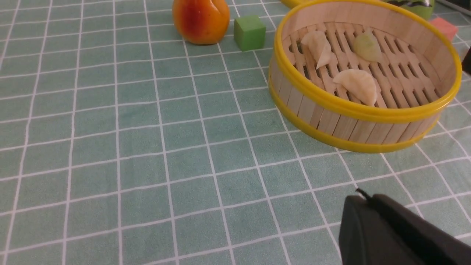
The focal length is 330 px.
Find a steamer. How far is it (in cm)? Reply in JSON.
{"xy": [364, 121], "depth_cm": 33.8}
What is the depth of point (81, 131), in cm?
37.6
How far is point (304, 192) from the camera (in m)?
0.339
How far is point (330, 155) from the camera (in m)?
0.371
